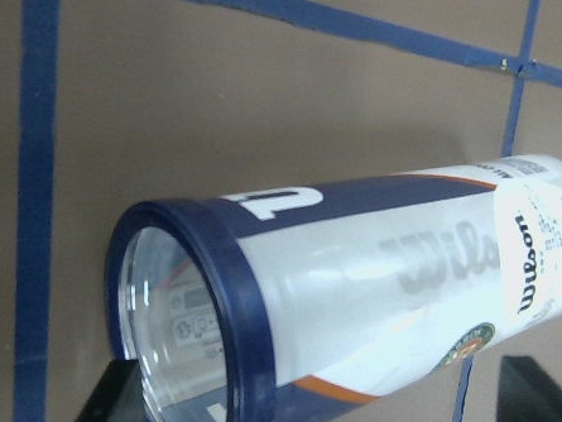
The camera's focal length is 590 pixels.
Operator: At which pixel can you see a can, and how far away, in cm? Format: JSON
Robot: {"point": [393, 293], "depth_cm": 16.5}
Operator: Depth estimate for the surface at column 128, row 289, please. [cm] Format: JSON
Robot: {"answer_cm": 18.4}
